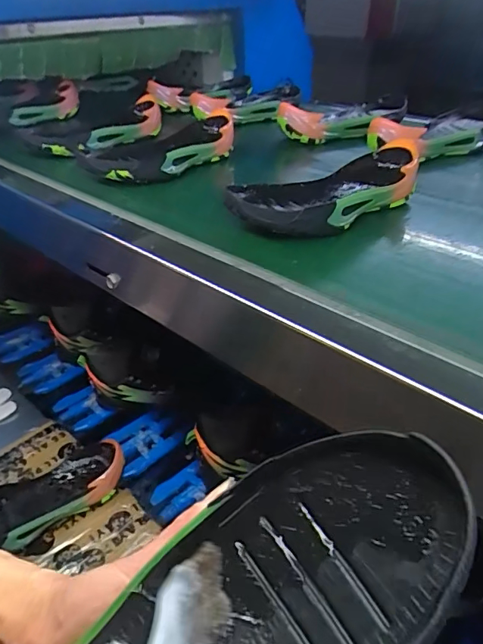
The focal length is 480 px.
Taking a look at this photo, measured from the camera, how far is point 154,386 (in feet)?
2.658

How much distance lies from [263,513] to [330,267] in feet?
0.901

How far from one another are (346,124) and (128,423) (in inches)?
24.12

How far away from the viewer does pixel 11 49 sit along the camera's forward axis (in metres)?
0.835

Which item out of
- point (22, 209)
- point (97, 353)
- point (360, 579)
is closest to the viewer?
point (360, 579)

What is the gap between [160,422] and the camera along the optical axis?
0.829 metres

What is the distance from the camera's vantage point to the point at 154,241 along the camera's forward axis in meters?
0.487

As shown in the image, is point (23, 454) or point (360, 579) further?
point (23, 454)

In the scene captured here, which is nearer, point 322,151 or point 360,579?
point 360,579

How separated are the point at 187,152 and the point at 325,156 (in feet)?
0.705

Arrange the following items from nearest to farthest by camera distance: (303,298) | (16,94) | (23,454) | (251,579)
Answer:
1. (251,579)
2. (303,298)
3. (23,454)
4. (16,94)

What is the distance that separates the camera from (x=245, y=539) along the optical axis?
232mm

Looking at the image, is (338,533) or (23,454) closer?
(338,533)

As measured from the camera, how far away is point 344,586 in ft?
0.658

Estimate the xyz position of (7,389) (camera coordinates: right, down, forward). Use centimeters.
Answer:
(-41.2, 11.8, 85.3)

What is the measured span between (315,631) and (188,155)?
0.596 meters

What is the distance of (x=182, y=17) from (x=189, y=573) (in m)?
1.097

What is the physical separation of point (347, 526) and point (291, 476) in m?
0.033

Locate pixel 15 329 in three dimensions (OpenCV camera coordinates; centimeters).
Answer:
(-49.1, 1.7, 105.2)

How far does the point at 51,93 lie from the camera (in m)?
0.964

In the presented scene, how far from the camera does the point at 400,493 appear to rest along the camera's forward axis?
0.667 ft

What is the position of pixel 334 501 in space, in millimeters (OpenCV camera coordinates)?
(42, 82, 220)

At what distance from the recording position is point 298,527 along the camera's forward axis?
224 mm
